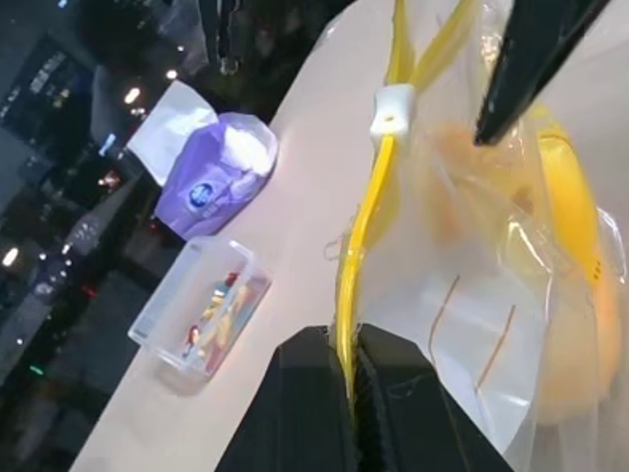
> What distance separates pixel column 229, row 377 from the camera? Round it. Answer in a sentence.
From the viewpoint of this photo, pixel column 229, row 377 is 16 inches away.
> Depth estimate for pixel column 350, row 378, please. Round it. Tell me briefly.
Pixel column 350, row 378 sits 3 inches from the camera.
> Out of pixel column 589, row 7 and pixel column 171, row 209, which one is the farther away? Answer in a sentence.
Of pixel column 589, row 7 and pixel column 171, row 209, the more distant from the viewpoint is pixel column 171, row 209.
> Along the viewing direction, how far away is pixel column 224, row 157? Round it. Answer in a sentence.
Pixel column 224, row 157 has a depth from the camera of 25 inches.
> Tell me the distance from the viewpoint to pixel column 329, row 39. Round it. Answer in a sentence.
The range from the camera to pixel column 329, row 39 is 32 inches.
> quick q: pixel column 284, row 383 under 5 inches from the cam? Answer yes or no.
Yes
